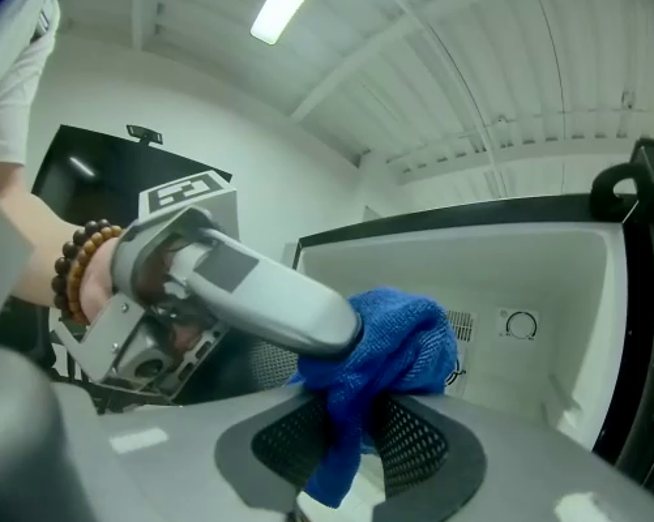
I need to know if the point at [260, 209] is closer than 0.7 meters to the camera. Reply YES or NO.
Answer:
NO
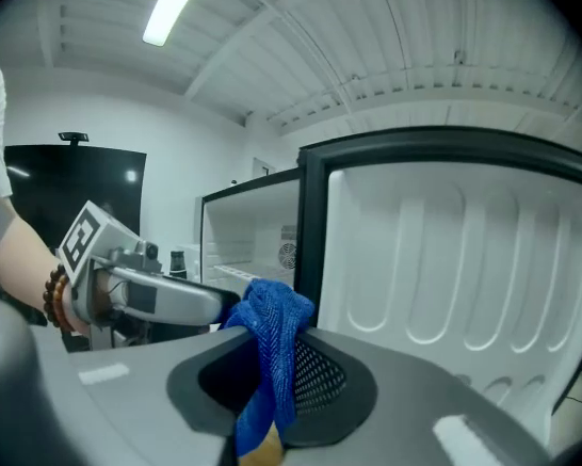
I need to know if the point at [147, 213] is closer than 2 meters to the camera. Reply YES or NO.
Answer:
YES
